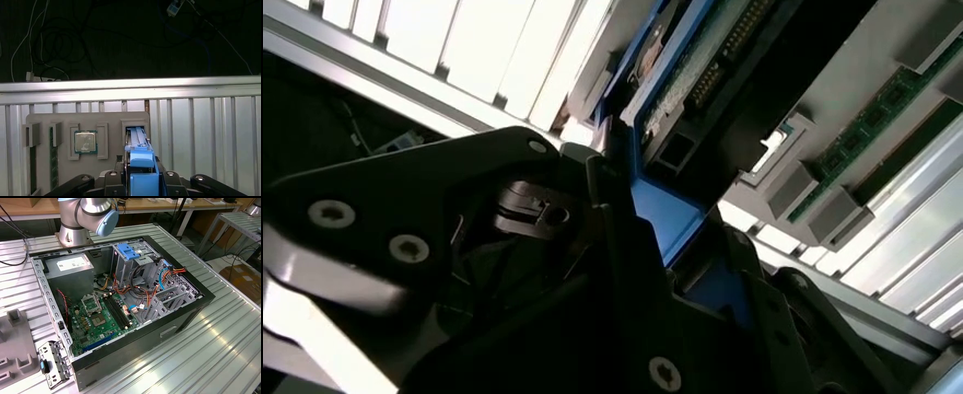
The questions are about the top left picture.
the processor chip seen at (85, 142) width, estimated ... 0.04 m
